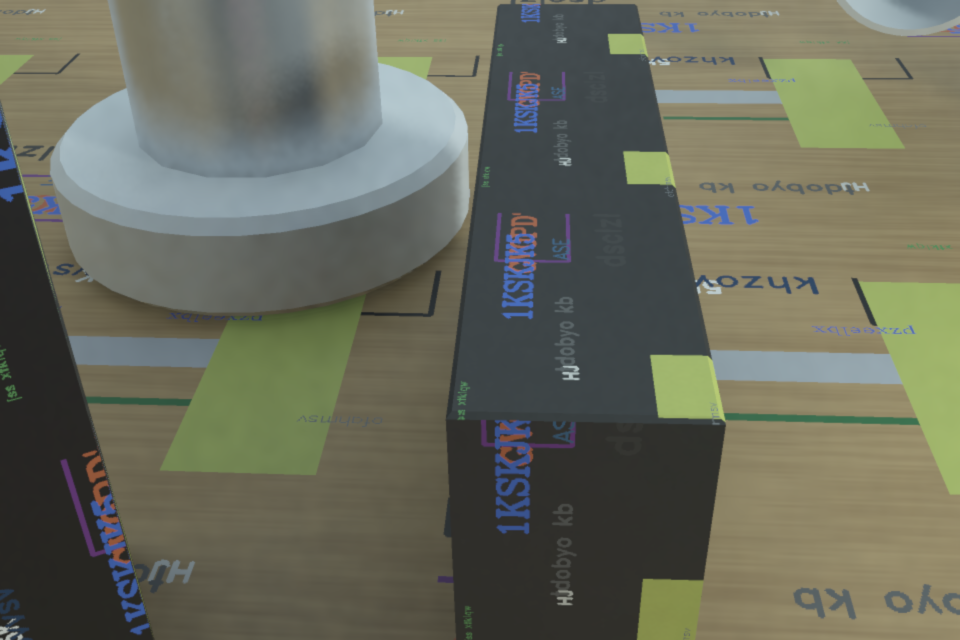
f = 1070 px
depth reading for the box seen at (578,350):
155 mm
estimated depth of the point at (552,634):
168 mm
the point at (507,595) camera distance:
163 mm
